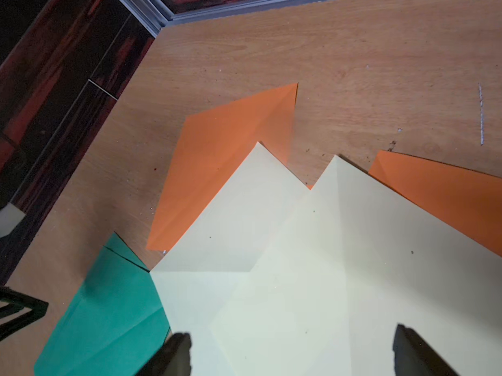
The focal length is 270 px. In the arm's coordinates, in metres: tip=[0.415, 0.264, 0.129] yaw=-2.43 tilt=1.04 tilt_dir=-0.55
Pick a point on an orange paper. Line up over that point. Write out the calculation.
Orange paper: pixel (222, 134)
Spot straight below the gripper: (365, 348)
Offset right in the image ≈ -0.154 m
Offset up in the image ≈ 0.228 m
Image right, in the arm's axes = (cos(yaw), sin(yaw)) = (cos(-2.43), sin(-2.43)) = (-0.757, -0.653)
Image up, in the arm's axes = (-sin(yaw), cos(yaw)) = (0.653, -0.757)
Move = offset right × image right + offset up × image up = -0.154 × (-0.757, -0.653) + 0.228 × (0.653, -0.757) = (0.265, -0.072) m
Goal = tip + move = (0.415, 0.264) + (0.265, -0.072) = (0.680, 0.192) m
Distance to move = √(0.265² + (-0.072)²) = 0.275 m
Lined up before the move (within 0.02 m)? 0.275 ≥ 0.02, so no
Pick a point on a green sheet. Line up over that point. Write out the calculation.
Green sheet: pixel (108, 335)
Spot straight below the gripper: (365, 348)
Offset right in the image ≈ -0.294 m
Offset up in the image ≈ 0.009 m
Image right, in the arm's axes = (cos(yaw), sin(yaw)) = (cos(-2.43), sin(-2.43)) = (-0.757, -0.653)
Image up, in the arm's axes = (-sin(yaw), cos(yaw)) = (0.653, -0.757)
Move = offset right × image right + offset up × image up = -0.294 × (-0.757, -0.653) + 0.009 × (0.653, -0.757) = (0.228, 0.185) m
Goal = tip + move = (0.415, 0.264) + (0.228, 0.185) = (0.643, 0.449) m
Distance to move = √(0.228² + 0.185²) = 0.294 m
Lined up before the move (within 0.02 m)? 0.294 ≥ 0.02, so no
